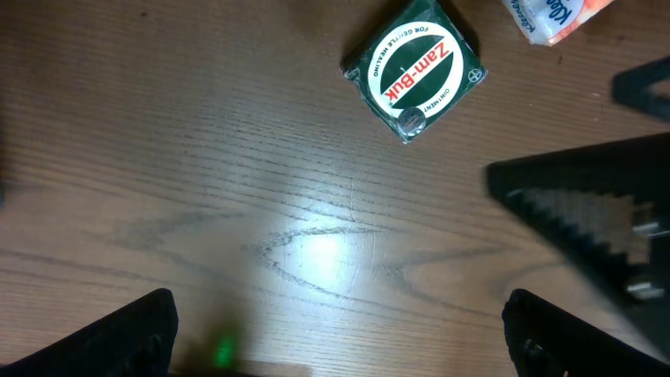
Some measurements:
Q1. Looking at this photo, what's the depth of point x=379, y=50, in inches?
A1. 7.5 inches

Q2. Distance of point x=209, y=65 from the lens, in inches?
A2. 8.5 inches

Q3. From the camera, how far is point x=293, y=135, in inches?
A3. 9.3 inches

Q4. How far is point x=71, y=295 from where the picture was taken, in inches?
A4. 11.4 inches

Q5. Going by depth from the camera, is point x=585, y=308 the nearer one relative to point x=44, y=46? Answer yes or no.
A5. no

